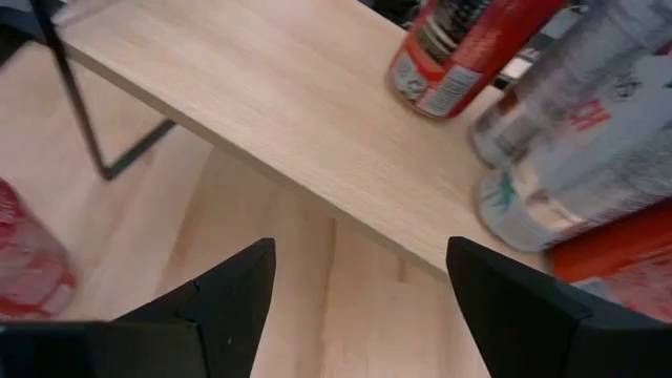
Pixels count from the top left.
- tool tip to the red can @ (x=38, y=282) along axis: 2.6 inches.
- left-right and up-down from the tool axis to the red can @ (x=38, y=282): 7.1 inches to the left / 2.4 inches down.
